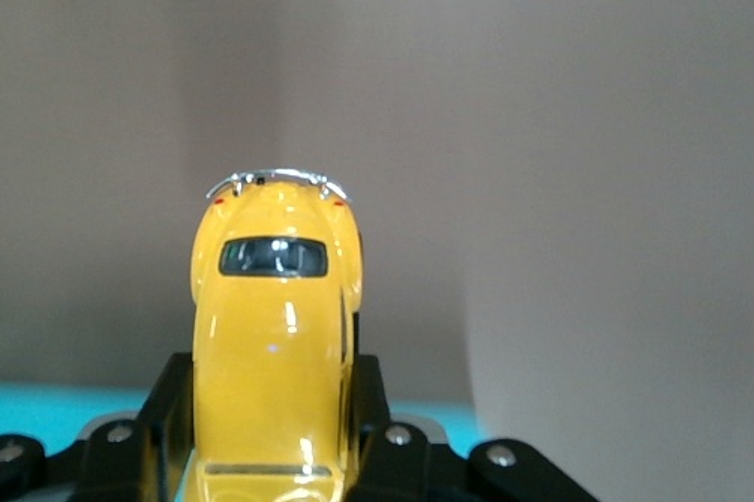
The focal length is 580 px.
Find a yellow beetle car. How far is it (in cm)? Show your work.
Location: (276, 251)
Edges: (194, 350), (352, 355)
Size in pixels = √((352 - 194)² + (355 - 350)²) = 158 px
Physical size ≈ 4.1 cm
Depth = focal length × physical size / size in pixels = 580 × 4.1 / 158 = 15.1 cm
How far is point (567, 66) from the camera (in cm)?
30.0
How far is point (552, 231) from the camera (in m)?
0.310
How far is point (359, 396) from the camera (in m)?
0.135
